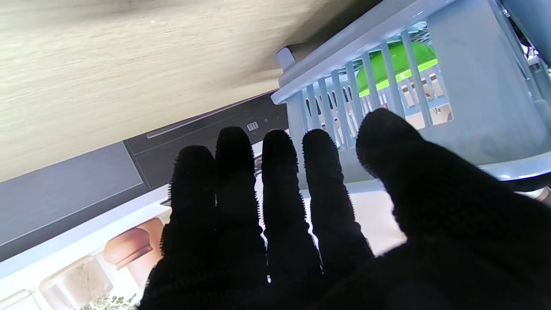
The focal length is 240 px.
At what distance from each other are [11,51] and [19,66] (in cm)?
1.8

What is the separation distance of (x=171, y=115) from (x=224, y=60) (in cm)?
18.8

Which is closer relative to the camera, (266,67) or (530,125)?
(530,125)

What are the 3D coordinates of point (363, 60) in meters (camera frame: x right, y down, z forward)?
(0.083, -0.091, 0.232)

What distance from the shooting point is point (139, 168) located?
0.481 metres

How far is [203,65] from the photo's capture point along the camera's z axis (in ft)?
0.899

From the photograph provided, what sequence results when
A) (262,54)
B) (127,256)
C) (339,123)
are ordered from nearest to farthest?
(339,123) → (262,54) → (127,256)

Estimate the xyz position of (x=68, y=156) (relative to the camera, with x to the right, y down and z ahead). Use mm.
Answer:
(-360, 6, 396)

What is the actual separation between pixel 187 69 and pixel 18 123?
6.68 inches

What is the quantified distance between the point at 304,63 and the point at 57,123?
291 millimetres

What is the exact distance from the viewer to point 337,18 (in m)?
0.300

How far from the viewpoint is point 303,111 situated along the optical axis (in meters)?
0.303

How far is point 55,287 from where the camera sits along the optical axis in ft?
1.238

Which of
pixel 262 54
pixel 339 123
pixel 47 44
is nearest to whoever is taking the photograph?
pixel 47 44

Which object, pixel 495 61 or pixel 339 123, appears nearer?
pixel 495 61

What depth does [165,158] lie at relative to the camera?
0.502 metres

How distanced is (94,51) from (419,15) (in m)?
0.251

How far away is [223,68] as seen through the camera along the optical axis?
307mm

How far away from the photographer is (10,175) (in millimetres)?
369

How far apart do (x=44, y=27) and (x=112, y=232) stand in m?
0.426

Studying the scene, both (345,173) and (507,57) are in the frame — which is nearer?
(507,57)

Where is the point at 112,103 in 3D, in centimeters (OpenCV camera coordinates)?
(-19.4, -5.8, 27.2)

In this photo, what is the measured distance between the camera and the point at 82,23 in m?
0.144
